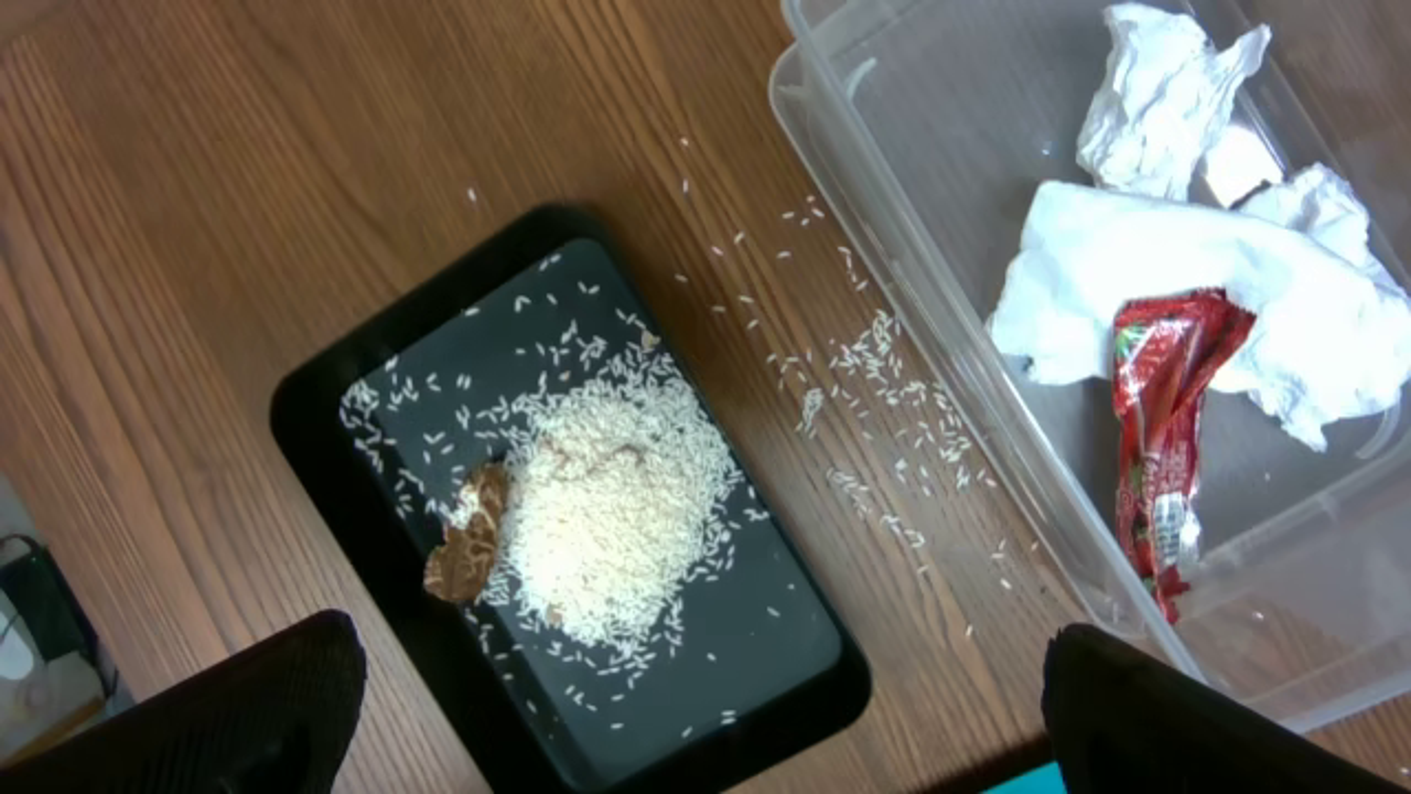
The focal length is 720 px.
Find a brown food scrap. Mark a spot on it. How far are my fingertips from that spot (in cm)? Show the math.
Where the fingertips would meet: at (701, 653), depth: about 9.5 cm
Brown food scrap: at (464, 561), depth: about 34.8 cm
Forward = object depth - fingertip depth = 34.8 - 9.5 = 25.3 cm
Right of the fingertips: about -11.8 cm
Down from the fingertips: about 4.4 cm
Distance = sqrt(forward^2 + right^2 + down^2) = sqrt(25.3^2 + (-11.8)^2 + 4.4^2) = 28.3 cm
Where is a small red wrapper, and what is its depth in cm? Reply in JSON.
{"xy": [1178, 334], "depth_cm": 29.5}
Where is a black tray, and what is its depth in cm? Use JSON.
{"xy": [781, 673], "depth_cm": 36.0}
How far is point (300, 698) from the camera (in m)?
0.081
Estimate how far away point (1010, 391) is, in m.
0.265
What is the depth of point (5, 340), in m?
0.390
